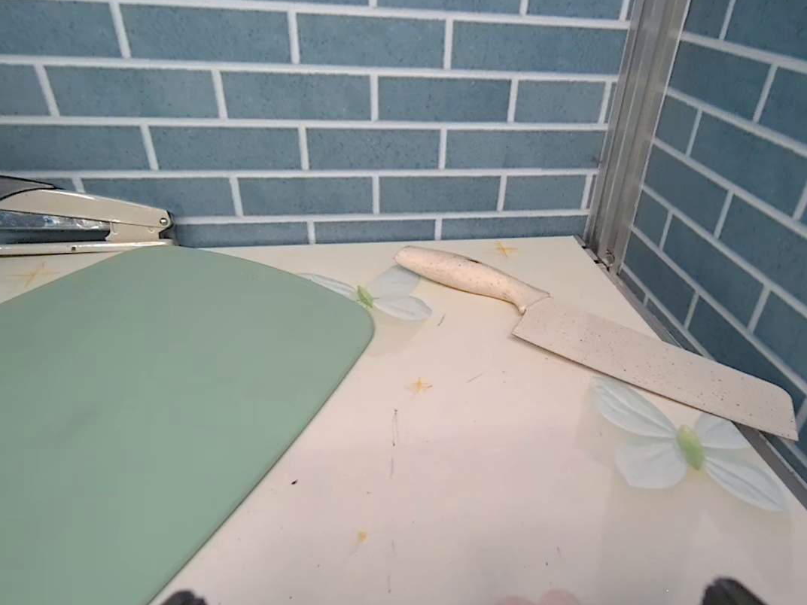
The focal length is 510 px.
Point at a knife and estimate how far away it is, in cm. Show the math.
Location: (592, 341)
Opposite edges: (395, 256), (795, 424)
Size in pixels = sqrt((795 - 395)^2 + (424 - 256)^2) = 434 px
True size ≈ 30.8 cm
Depth = focal length * true size / size in pixels = 510 * 30.8 / 434 = 36.2 cm
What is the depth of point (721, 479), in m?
0.278
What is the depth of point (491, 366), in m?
0.340
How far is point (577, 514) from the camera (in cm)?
25.3
